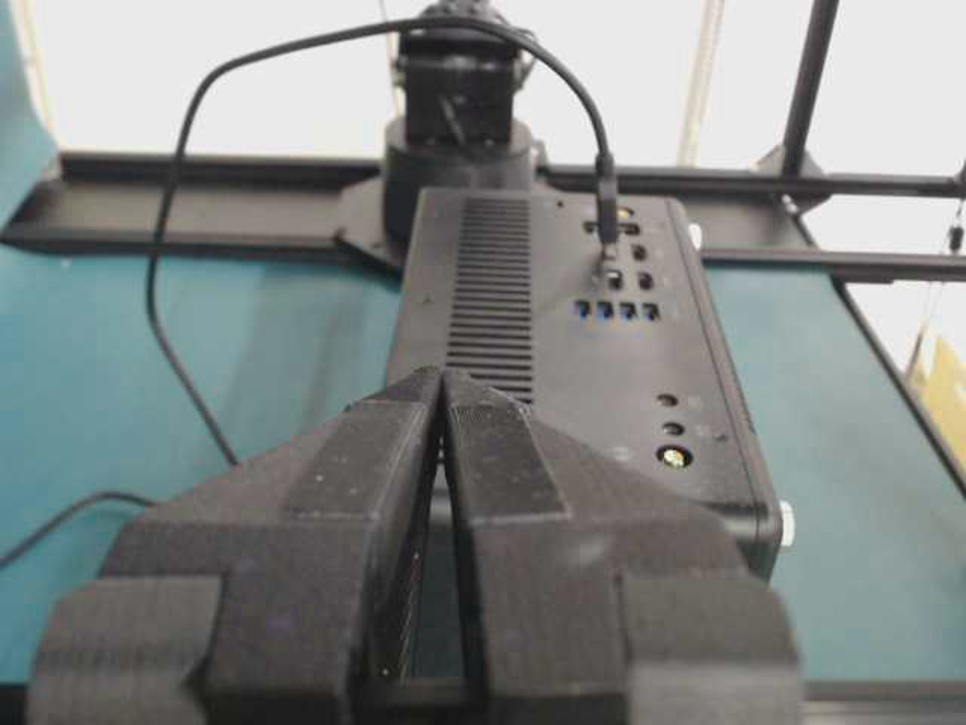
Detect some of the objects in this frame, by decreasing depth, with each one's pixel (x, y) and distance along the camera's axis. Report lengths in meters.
1. black cable: [24, 546]; 0.491 m
2. black cable: [607, 185]; 0.366 m

